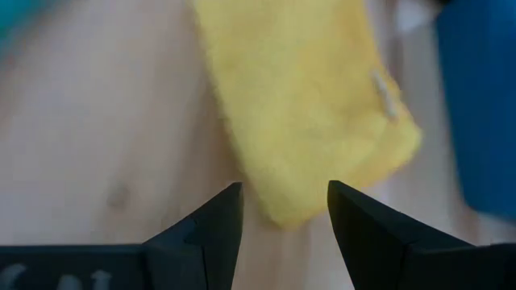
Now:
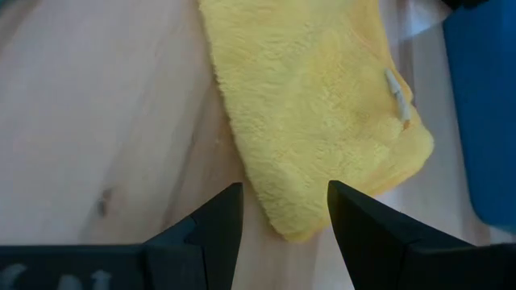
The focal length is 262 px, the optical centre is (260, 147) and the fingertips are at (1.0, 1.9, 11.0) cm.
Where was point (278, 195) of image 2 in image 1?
[272, 187]
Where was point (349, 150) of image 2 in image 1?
[336, 145]
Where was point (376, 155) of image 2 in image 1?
[362, 149]
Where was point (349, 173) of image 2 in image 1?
[337, 166]
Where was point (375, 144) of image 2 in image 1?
[361, 139]
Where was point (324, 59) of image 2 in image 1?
[314, 61]
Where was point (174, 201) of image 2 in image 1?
[179, 191]
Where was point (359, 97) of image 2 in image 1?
[346, 96]
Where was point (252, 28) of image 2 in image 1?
[244, 37]
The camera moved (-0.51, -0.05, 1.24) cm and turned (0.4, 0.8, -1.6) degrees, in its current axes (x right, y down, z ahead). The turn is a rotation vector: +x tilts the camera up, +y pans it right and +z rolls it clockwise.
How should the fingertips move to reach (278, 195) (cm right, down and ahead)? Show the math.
Match in image 1: (272, 187)
Lens distortion: small
Without the rotation = (272, 187) rotated by (-0.4, -0.8, 1.6) degrees = (267, 189)
Parallax in x = 267 - 278 = -11 px
Pixels from centre = 267 - 260 = 7 px
Depth = (focal length * move right - pixels from centre * move ahead) / parallax = (262 * (-0.51) - 7 * 1.24) / (-11) = (-133.62 - 8.68) / (-11) = -142.3 / (-11) = 12.9 cm
Right of the camera = (x - centre x) * depth / focal length = (278 - 260) * 12.9 / 262 = 0.9 cm
Down from the camera = (y - centre y) * depth / focal length = (195 - 147) * 12.9 / 262 = 2.4 cm
From the fingertips = (right, down, depth) - fingertips = (0.9, 2.4, 12.9) - (1.0, 1.9, 11.0) = (-0.1, 0.5, 1.9) cm
Between the fingers? no
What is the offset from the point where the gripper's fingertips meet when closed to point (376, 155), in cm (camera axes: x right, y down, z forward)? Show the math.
Match in image 1: (362, 149)
Lens distortion: small
Without the rotation = (362, 149) rotated by (-0.4, -0.8, 1.6) degrees = (358, 154)
Parallax in x = 358 - 376 = -18 px
Pixels from centre = 358 - 260 = 98 px
Depth = (focal length * move right - pixels from centre * move ahead) / parallax = (262 * (-0.51) - 98 * 1.24) / (-18) = (-133.62 - 121.52) / (-18) = -255.14 / (-18) = 14.2 cm
Right of the camera = (x - centre x) * depth / focal length = (376 - 260) * 14.2 / 262 = 6.3 cm
Down from the camera = (y - centre y) * depth / focal length = (155 - 147) * 14.2 / 262 = 0.4 cm
From the fingertips = (right, down, depth) - fingertips = (6.3, 0.4, 14.2) - (1.0, 1.9, 11.0) = (5.3, -1.5, 3.2) cm
Between the fingers? no
